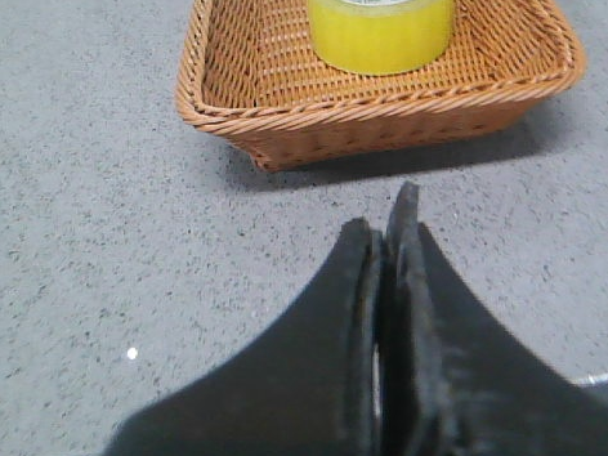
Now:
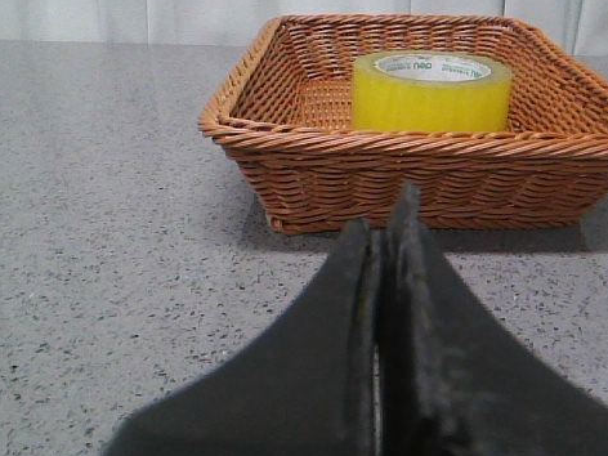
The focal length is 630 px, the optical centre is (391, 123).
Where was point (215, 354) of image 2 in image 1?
[233, 302]
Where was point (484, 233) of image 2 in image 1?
[433, 148]
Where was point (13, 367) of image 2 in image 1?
[88, 334]
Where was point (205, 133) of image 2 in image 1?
[185, 123]
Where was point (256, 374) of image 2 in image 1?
on the gripper
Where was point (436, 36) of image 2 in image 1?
out of view
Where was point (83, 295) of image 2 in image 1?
[120, 258]
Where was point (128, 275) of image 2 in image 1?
[149, 232]
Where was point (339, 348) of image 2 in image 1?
on the gripper
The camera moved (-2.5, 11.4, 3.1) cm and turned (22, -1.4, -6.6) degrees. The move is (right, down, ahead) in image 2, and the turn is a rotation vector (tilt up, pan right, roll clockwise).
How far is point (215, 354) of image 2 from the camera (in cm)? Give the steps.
In image 1: (233, 302)
Lens distortion: small
Without the rotation = (233, 302) rotated by (-22, 1.4, 6.6) degrees = (179, 584)
Shift in y = 584 − 354 = 230 px
Pixels from centre = 584 − 123 = 461 px
Depth = (focal length × move down − pixels from centre × move ahead) / shift = (630 × 11.4 − 461 × 3.1) / 230 = (7182 − 1429.1) / 230 = 5752.9 / 230 = 25.0 cm
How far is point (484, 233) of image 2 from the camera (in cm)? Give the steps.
In image 1: (433, 148)
Lens distortion: small
Without the rotation = (433, 148) rotated by (-22, 1.4, 6.6) degrees = (435, 413)
Shift in y = 413 − 233 = 180 px
Pixels from centre = 413 − 123 = 290 px
Depth = (focal length × move down − pixels from centre × move ahead) / shift = (630 × 11.4 − 290 × 3.1) / 180 = (7182 − 899) / 180 = 6283 / 180 = 34.9 cm
